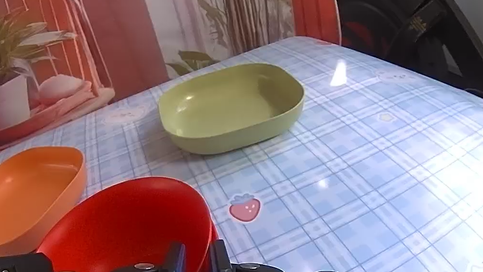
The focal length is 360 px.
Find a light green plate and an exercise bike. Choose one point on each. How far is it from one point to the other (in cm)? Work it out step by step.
Light green plate: at (241, 105), depth: about 40.8 cm
Exercise bike: at (401, 17), depth: about 62.9 cm
Offset across the image: about 45.6 cm
Depth offset = 62.9 - 40.8 = 22.1 cm
Total distance = sqrt(offset across the image^2 + depth offset^2) = sqrt(45.6^2 + 22.1^2) = 50.7 cm
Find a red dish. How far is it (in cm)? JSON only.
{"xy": [129, 223], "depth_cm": 20.3}
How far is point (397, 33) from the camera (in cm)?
63.0
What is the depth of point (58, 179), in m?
0.370
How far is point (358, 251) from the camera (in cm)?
21.8
